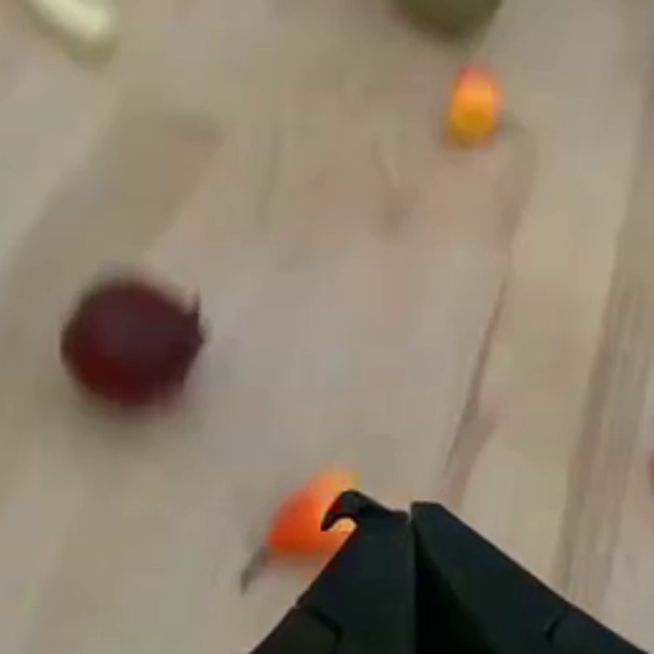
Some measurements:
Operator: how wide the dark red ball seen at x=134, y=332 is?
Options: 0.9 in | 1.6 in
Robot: 1.6 in
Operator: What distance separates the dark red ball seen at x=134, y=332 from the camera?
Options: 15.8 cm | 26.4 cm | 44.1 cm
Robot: 26.4 cm
